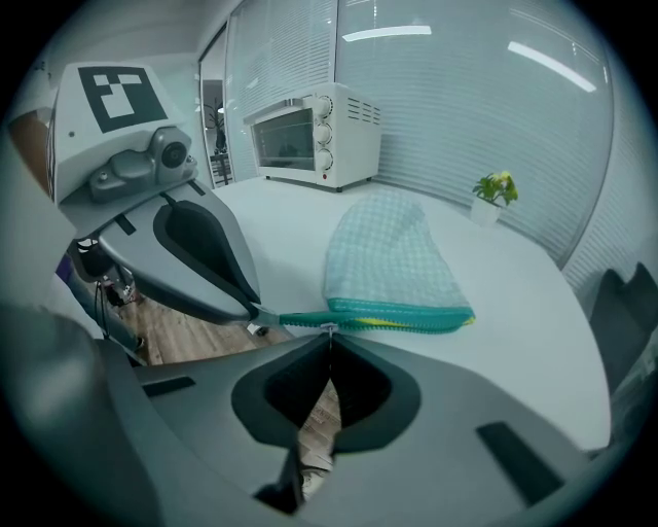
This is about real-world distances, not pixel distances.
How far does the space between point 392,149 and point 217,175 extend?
2360 mm

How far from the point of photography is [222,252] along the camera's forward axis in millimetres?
95

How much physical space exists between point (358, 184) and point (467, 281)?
1.526ft

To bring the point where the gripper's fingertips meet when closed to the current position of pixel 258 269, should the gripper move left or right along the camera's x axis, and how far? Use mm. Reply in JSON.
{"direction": "left", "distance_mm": 82}

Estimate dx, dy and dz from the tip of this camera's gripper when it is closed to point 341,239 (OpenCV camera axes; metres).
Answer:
(0.022, -0.082, 0.086)

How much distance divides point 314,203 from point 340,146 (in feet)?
0.517

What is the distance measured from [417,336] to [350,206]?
0.298m

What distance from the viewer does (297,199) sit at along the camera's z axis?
0.384 meters

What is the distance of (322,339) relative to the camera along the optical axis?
0.096m

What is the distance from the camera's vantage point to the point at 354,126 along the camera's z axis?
1.061ft

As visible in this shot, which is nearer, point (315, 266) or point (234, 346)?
point (315, 266)

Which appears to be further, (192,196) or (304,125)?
(304,125)

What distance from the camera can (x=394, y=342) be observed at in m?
0.126

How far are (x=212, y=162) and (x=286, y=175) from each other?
2123mm

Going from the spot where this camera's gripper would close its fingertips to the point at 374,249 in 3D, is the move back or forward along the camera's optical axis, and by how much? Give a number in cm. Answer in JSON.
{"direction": "forward", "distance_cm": 7.4}

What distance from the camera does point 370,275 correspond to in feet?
0.511

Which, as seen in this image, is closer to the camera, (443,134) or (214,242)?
(214,242)

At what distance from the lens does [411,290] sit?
0.477ft

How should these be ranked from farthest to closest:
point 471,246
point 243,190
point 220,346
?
point 220,346
point 243,190
point 471,246

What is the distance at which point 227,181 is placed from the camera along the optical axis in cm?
192.6

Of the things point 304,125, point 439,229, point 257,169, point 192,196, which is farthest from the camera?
point 257,169

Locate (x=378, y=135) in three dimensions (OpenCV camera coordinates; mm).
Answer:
(163, -425, 422)

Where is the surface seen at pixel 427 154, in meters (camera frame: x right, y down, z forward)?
(0.331, -0.367, 0.417)

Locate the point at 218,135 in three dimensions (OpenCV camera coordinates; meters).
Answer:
(-1.491, -1.702, 1.461)

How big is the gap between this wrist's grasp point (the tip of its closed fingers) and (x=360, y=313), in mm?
37

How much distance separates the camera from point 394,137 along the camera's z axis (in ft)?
1.467

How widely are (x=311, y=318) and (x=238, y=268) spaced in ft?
0.222
